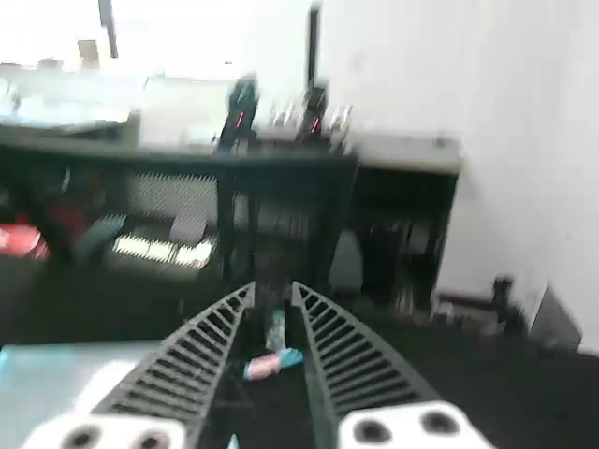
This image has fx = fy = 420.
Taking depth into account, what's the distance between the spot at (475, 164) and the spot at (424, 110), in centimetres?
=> The distance is about 23.2 centimetres.
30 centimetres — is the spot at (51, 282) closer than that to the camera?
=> no
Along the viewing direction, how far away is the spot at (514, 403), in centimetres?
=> Somewhere near 38.9 centimetres.
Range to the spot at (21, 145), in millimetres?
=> Estimated at 531 millimetres.
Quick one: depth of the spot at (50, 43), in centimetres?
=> Around 176.4 centimetres.
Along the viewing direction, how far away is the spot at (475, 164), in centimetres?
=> Around 128.8 centimetres.
